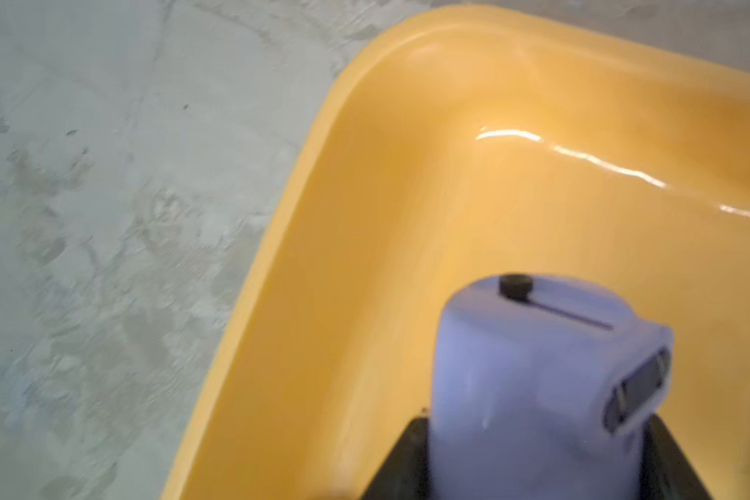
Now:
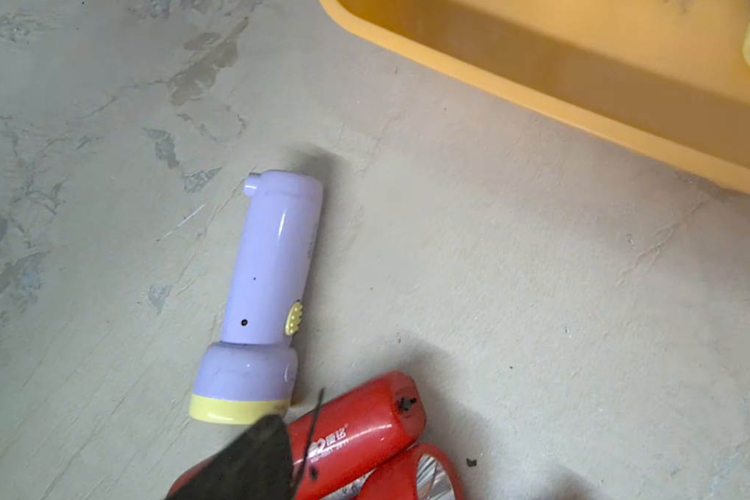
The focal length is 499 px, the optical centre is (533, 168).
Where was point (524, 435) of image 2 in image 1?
out of view
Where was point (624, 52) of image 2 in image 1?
out of view
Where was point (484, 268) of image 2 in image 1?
out of view
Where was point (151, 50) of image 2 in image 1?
[2, 483]
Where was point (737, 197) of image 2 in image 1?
out of view
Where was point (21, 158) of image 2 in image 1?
out of view
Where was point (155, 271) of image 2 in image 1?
out of view
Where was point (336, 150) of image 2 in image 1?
out of view
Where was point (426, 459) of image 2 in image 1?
out of view
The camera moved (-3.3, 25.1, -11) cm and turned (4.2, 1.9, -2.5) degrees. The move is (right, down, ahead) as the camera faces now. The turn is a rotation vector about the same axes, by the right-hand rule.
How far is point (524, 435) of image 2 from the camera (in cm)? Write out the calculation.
Match in image 1: out of view, so can't triangulate
Depth ≈ 24.9 cm
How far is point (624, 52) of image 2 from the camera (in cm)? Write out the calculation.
Match in image 1: out of view, so can't triangulate
Depth ≈ 28.2 cm
